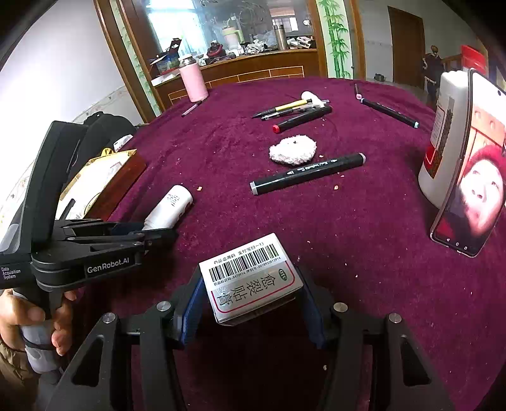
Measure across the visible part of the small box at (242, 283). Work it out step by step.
Physical span ≈ 4.6 cm
Opposite edges: (208, 297), (292, 263)
Span in pixels = √((292 - 208)² + (297 - 263)²) = 91 px
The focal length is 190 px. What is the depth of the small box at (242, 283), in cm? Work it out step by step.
Distance from the camera = focal length × physical span / span in pixels = 190 × 4.6 / 91 = 9.6 cm
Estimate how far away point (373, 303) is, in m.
0.117
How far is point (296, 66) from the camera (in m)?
0.875
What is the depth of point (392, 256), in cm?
13.4
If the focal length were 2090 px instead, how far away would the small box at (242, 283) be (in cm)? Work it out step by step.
Distance from the camera = focal length × physical span / span in pixels = 2090 × 4.6 / 91 = 105.6 cm
